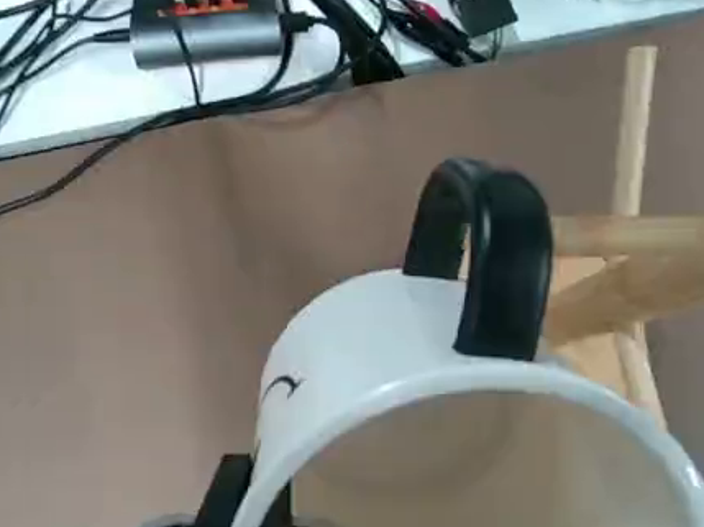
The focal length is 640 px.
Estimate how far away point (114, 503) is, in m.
0.358
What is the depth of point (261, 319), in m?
0.379
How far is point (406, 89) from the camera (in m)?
0.408
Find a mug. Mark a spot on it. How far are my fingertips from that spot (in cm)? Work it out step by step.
Where the fingertips would meet: at (256, 491), depth ≈ 15.6 cm
Mug: at (420, 419), depth ≈ 19.0 cm
Forward = object depth - fingertip depth = 19.0 - 15.6 = 3.4 cm
Right of the fingertips ≈ 4.7 cm
Down from the fingertips ≈ -1.1 cm
Total distance = √(forward² + right² + down²) = √(3.4² + 4.7² + (-1.1)²) = 5.9 cm
